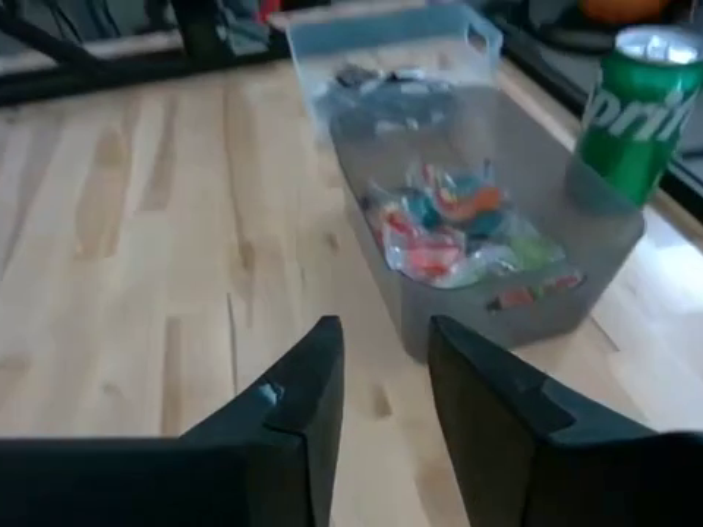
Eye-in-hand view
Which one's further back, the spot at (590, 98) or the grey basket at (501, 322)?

spot at (590, 98)

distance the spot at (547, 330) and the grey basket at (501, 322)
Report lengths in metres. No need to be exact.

0.04

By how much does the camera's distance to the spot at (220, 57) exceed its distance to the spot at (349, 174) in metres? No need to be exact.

0.27

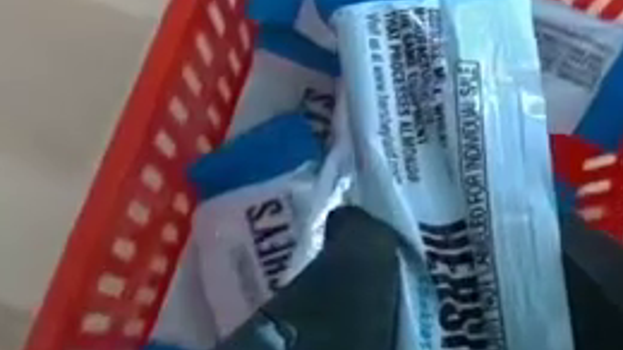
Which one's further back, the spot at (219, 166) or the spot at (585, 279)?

spot at (219, 166)

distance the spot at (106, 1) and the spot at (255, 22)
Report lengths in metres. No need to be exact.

0.06

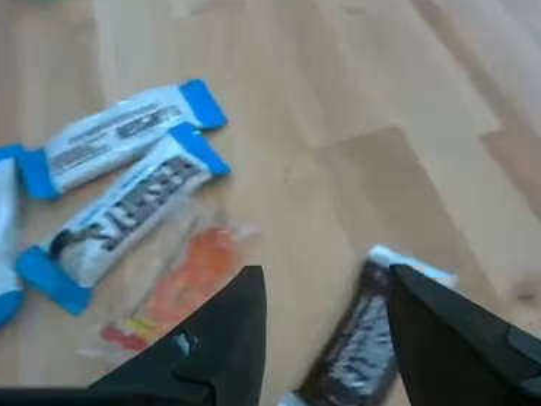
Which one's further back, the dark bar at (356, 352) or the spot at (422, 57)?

spot at (422, 57)

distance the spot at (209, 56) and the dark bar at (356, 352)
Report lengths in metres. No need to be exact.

0.18

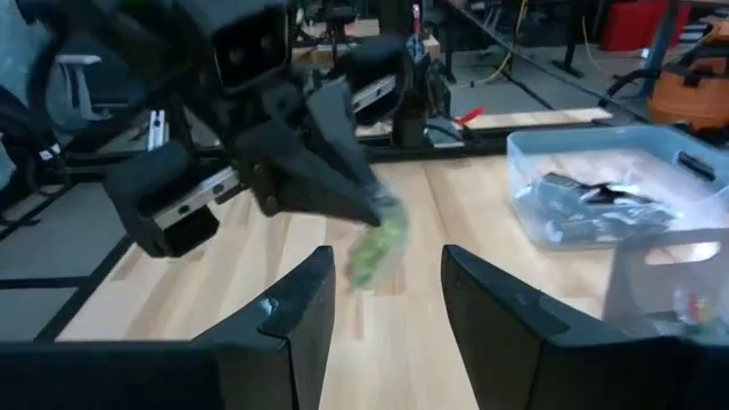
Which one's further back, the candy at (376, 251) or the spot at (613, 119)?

spot at (613, 119)

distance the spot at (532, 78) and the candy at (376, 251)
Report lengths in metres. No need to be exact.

4.34

